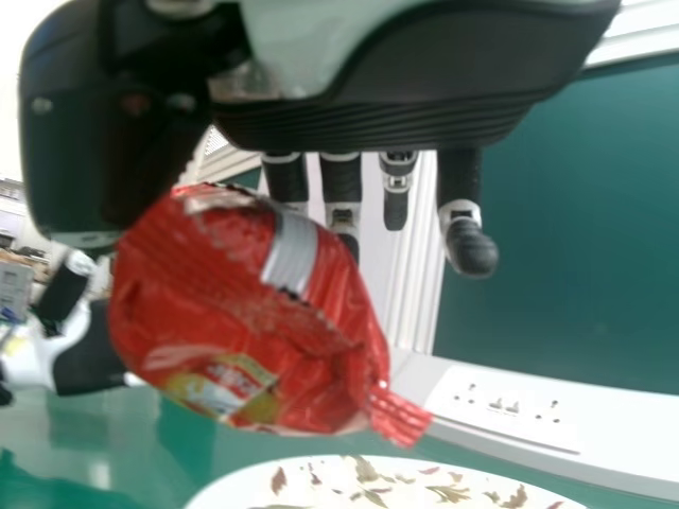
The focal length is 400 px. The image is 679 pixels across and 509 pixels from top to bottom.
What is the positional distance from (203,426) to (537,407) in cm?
37.3

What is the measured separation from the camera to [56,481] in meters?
0.195

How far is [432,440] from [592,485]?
19.5cm

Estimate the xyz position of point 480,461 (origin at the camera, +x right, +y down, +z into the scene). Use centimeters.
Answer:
(12.8, 22.4, 39.0)

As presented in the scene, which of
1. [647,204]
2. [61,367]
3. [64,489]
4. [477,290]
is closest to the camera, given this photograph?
[64,489]

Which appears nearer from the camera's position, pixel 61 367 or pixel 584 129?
pixel 61 367

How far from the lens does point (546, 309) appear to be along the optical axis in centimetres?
49.2

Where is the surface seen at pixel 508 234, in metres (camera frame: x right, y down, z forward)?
(0.210, -0.029, 0.549)

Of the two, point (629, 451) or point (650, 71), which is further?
point (650, 71)

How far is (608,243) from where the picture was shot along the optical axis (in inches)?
17.51

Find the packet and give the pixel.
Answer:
[249,319]

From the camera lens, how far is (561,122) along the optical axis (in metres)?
0.507

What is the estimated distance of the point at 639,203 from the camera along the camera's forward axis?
42.2 cm

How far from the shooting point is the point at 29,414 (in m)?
0.277

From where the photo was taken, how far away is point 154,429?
0.341 m

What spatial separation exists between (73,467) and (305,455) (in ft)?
0.672

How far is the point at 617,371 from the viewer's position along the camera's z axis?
412 millimetres

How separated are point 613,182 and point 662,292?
0.150 m
